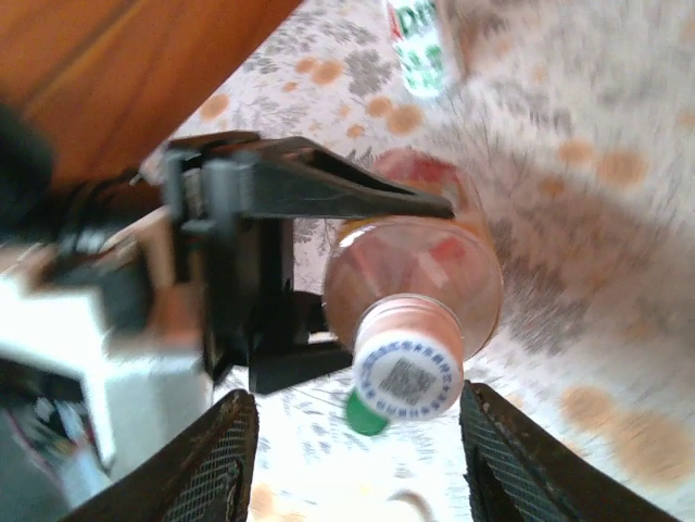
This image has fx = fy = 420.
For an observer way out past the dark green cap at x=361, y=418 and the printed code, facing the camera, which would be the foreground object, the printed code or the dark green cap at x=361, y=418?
the dark green cap
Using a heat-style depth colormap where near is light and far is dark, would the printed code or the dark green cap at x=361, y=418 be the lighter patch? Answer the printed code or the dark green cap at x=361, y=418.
the printed code
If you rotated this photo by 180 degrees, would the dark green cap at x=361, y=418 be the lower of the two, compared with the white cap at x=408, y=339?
no
